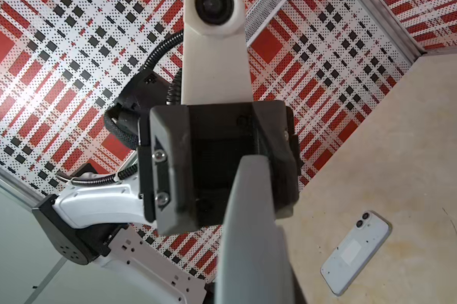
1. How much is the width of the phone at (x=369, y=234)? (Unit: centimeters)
6.0 centimeters.
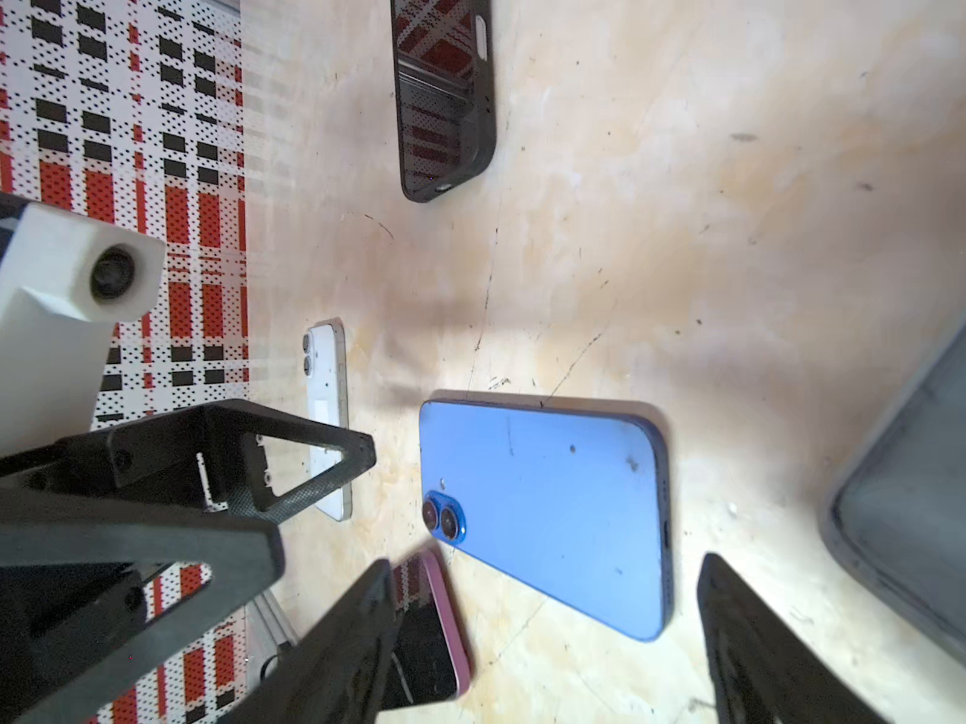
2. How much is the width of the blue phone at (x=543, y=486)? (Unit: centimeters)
7.2 centimeters.
